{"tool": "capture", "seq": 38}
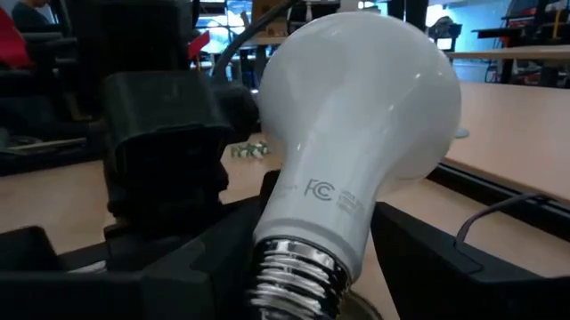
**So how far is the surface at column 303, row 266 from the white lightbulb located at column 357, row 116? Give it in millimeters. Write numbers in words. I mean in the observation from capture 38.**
Fifty-five millimetres

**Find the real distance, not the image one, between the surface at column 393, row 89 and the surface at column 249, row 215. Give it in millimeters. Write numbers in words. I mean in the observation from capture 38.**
Sixty-seven millimetres

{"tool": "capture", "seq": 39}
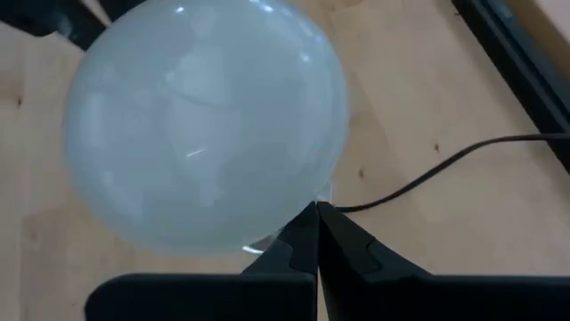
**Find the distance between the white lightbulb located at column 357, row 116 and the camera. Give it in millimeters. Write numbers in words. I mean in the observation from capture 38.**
One hundred one millimetres

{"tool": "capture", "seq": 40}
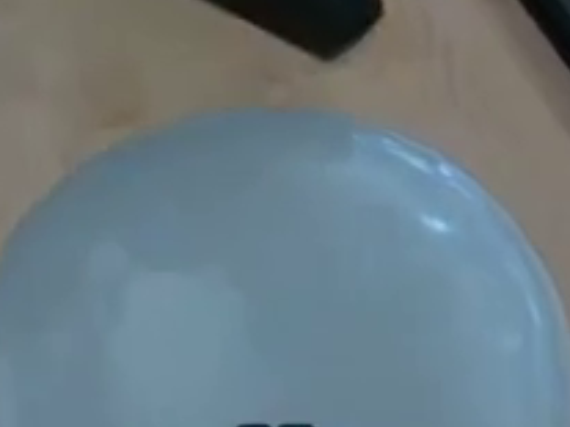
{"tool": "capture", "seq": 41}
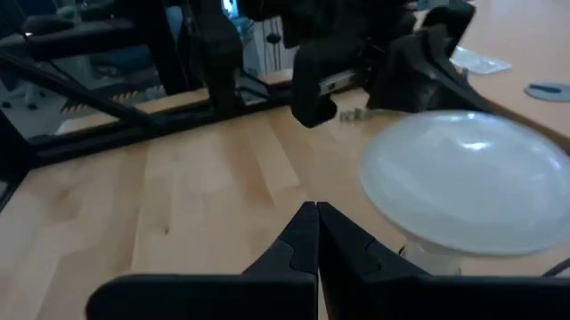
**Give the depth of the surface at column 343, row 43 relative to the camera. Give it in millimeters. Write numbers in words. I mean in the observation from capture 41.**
Two hundred five millimetres

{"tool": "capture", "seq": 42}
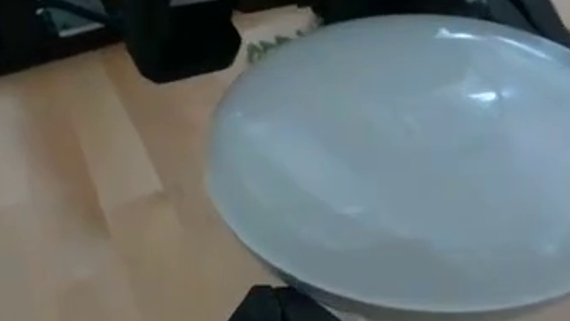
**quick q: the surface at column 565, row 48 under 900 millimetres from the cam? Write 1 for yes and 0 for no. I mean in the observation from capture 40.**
1

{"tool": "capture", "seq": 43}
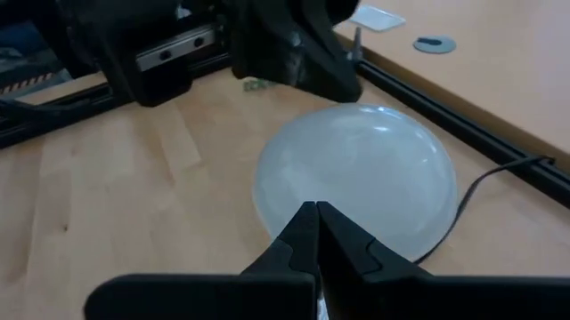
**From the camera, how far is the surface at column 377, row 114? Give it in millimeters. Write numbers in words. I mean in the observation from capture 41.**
Five hundred eight millimetres

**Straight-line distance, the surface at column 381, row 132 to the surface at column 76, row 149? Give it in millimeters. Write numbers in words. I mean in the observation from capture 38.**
Five hundred five millimetres

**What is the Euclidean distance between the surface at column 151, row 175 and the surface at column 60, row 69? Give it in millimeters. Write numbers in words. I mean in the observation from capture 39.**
Three hundred thirty-four millimetres

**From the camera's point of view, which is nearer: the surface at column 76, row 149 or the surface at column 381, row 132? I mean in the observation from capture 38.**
The surface at column 381, row 132

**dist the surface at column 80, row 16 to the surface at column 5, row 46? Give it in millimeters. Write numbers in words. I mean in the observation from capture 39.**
Three hundred fifty-three millimetres

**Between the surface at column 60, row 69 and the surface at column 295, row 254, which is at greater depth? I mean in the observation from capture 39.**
The surface at column 60, row 69

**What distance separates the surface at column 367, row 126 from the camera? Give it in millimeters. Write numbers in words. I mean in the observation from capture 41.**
Four hundred eighty-six millimetres

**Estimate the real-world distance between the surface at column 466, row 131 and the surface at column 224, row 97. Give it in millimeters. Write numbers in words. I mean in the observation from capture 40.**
One hundred millimetres

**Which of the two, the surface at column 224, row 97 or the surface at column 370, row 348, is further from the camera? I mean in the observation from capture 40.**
The surface at column 224, row 97

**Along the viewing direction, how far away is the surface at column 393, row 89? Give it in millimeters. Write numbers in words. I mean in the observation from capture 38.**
One hundred three millimetres

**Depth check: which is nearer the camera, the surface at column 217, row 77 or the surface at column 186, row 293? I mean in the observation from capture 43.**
The surface at column 186, row 293

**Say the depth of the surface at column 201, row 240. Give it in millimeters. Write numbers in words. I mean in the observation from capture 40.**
One hundred fifty-one millimetres

